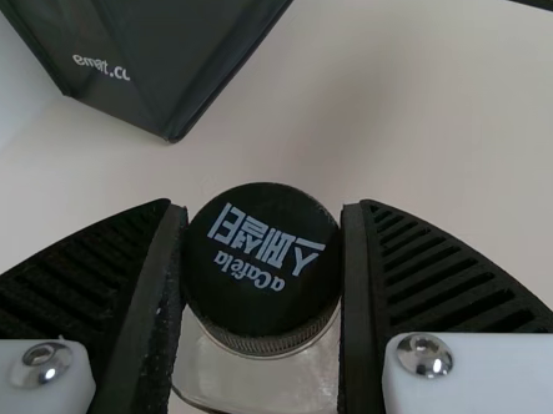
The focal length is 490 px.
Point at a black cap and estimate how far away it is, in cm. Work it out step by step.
Pixel: (261, 269)
Endpoints: (262, 183), (262, 356)
Size in pixels = 356 − 183 = 173 px
Real size ≈ 4.2 cm
Depth = focal length × real size / size in pixels = 490 × 4.2 / 173 = 11.9 cm
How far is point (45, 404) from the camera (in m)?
0.062
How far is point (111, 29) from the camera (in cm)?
31.0
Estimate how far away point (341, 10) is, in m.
0.468
